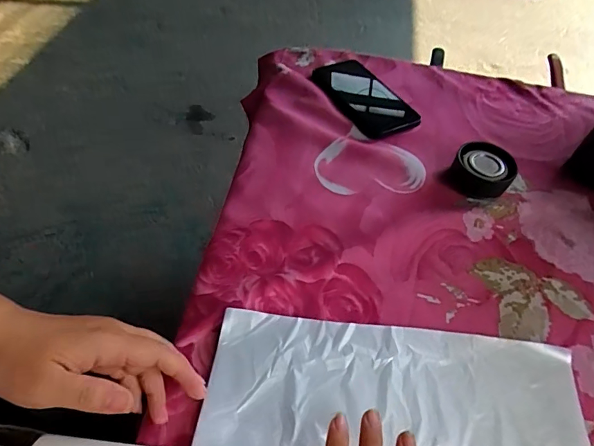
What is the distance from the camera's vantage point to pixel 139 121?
1.306 meters

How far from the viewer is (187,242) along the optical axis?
1.106 meters

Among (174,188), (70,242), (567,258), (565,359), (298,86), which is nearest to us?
(565,359)

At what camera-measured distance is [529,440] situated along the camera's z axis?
330 mm

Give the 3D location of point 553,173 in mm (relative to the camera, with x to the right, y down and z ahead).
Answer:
(314, -61, 522)

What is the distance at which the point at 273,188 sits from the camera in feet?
1.580

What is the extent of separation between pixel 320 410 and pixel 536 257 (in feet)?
0.916

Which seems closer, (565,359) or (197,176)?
(565,359)

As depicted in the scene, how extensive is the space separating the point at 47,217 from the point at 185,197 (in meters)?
0.347

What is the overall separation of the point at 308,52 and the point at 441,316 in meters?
0.431

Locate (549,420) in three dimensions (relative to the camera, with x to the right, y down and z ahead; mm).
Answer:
(201, 158, 340)

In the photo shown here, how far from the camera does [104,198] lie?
1132 mm

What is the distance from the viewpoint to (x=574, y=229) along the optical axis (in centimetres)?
46.5

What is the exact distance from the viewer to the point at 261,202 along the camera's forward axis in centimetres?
46.8

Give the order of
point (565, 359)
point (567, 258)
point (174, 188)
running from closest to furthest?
1. point (565, 359)
2. point (567, 258)
3. point (174, 188)

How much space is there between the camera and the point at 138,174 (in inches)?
48.03

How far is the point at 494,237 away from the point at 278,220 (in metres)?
0.231

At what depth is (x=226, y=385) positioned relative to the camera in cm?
33.6

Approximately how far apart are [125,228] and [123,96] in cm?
46.5

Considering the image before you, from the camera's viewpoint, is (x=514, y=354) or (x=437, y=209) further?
(x=437, y=209)

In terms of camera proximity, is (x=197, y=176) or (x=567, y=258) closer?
(x=567, y=258)

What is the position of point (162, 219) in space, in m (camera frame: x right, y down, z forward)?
(-0.362, -0.010, 1.145)

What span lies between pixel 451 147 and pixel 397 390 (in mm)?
323
